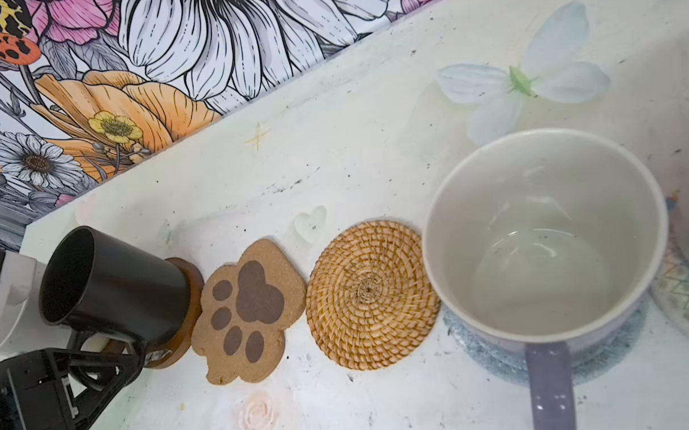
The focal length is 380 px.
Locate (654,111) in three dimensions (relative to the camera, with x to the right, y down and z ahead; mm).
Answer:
(183, -55, 252)

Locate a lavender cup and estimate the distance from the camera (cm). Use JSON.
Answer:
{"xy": [542, 240], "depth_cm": 23.5}

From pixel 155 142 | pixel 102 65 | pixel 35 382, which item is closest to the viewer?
pixel 35 382

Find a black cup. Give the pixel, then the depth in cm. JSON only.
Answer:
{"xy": [112, 289], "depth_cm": 28.8}

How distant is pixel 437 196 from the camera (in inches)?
7.33

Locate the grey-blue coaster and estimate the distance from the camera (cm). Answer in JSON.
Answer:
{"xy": [607, 365], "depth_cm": 20.1}

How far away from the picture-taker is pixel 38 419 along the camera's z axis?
21.8cm

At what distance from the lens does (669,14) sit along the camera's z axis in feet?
0.902

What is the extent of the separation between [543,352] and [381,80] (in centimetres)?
27.8

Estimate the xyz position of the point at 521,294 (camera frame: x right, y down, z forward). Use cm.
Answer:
(10.4, 4.6, 23.1)

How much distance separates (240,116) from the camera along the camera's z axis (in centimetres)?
45.3

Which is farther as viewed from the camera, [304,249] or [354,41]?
[354,41]

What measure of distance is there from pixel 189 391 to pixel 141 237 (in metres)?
0.214

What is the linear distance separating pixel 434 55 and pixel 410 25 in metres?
0.048

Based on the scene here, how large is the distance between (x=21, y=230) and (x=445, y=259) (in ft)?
2.646

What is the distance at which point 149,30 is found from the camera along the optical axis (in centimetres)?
40.6

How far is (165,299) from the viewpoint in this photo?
1.081 ft

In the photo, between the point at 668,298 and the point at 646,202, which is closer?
the point at 646,202

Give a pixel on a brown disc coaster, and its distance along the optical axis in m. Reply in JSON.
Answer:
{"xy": [186, 324], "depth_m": 0.345}

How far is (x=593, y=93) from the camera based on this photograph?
27.4 centimetres

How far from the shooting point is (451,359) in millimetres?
239
